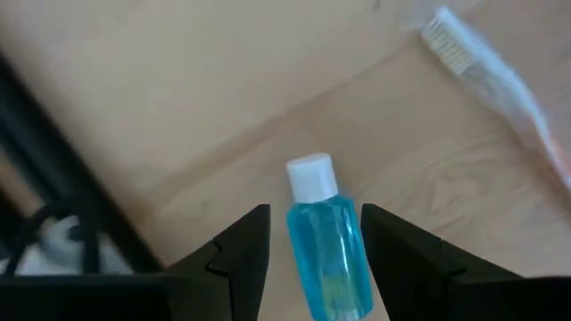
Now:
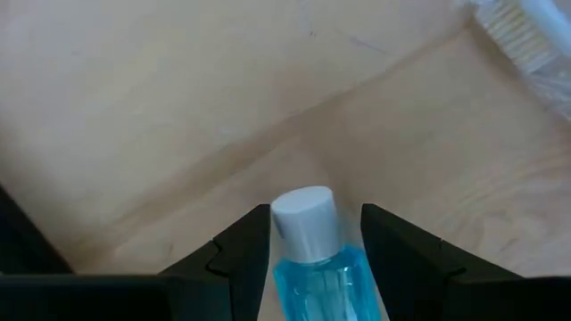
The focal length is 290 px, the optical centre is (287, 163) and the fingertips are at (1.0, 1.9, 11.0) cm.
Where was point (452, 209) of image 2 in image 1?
[411, 174]
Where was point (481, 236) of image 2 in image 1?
[434, 194]
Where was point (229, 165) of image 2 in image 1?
[248, 143]
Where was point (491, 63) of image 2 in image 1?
[433, 69]
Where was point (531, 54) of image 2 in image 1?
[458, 61]
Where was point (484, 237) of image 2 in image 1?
[436, 195]
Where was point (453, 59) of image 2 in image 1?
[407, 66]
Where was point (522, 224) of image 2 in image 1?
[462, 185]
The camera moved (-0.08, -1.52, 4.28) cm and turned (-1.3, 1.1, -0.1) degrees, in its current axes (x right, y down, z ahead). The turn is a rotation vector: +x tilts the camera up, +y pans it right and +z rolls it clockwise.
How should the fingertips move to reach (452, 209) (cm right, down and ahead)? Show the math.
In image 1: (411, 174)
Lens distortion: small
Without the rotation = (411, 174) rotated by (1.3, -1.1, 0.1) degrees = (404, 168)
Shift in x = 404 − 452 = -48 px
Pixels from centre = 404 − 287 = 117 px
Depth = (focal length × move right − pixels from centre × move ahead) ÷ shift = (290 × (-0.08) − 117 × 4.28) ÷ (-48) = (-23.2 − 500.76) ÷ (-48) = -523.96 ÷ (-48) = 10.9 cm
Right of the camera = (x − centre x) × depth ÷ focal length = (452 − 287) × 10.9 ÷ 290 = 6.2 cm
Down from the camera = (y − centre y) × depth ÷ focal length = (209 − 163) × 10.9 ÷ 290 = 1.7 cm
From the fingertips = (right, down, depth) − fingertips = (6.2, 1.7, 10.9) − (1.0, 1.9, 11.0) = (5.2, -0.2, -0.1) cm
Between the fingers? no
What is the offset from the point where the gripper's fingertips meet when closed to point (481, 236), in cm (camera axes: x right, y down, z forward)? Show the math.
In image 1: (434, 194)
Lens distortion: small
Without the rotation = (434, 194) rotated by (1.3, -1.1, 0.1) degrees = (427, 187)
Shift in x = 427 − 481 = -54 px
Pixels from centre = 427 − 287 = 140 px
Depth = (focal length × move right − pixels from centre × move ahead) ÷ shift = (290 × (-0.08) − 140 × 4.28) ÷ (-54) = (-23.2 − 599.2) ÷ (-54) = -622.4 ÷ (-54) = 11.5 cm
Right of the camera = (x − centre x) × depth ÷ focal length = (481 − 287) × 11.5 ÷ 290 = 7.7 cm
Down from the camera = (y − centre y) × depth ÷ focal length = (236 − 163) × 11.5 ÷ 290 = 2.9 cm
From the fingertips = (right, down, depth) − fingertips = (7.7, 2.9, 11.5) − (1.0, 1.9, 11.0) = (6.7, 1.0, 0.5) cm
Between the fingers? no
